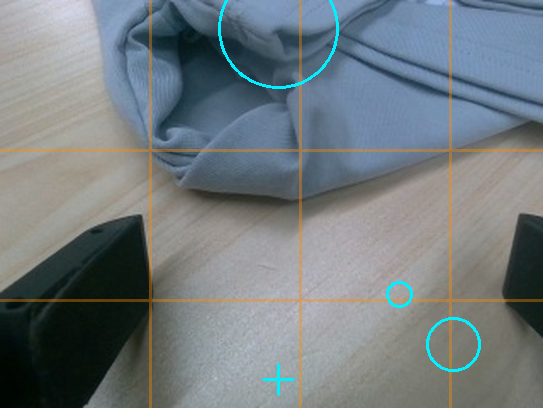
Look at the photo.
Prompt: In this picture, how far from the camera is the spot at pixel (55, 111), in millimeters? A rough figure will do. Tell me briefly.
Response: 141 millimeters or so.

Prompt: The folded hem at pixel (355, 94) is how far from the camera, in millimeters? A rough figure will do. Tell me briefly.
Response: It's 115 millimeters away.

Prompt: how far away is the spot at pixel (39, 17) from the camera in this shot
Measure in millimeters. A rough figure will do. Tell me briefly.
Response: The camera is 178 millimeters from the spot at pixel (39, 17).

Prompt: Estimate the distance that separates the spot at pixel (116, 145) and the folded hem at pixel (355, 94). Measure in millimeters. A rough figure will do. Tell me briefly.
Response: Best guess: 83 millimeters.

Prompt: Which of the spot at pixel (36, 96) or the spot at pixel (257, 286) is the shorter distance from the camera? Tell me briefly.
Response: The spot at pixel (257, 286), it seems.

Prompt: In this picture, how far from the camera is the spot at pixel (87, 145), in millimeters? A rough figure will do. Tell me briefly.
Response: Depth: 130 millimeters.

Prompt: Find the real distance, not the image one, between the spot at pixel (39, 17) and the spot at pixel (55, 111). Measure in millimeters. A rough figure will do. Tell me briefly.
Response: It comes to 71 millimeters.

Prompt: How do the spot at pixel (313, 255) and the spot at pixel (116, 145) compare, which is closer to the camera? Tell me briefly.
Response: Pretty sure it's the spot at pixel (313, 255).

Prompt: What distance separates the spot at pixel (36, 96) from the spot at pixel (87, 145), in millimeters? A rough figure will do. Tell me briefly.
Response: The distance is about 38 millimeters.

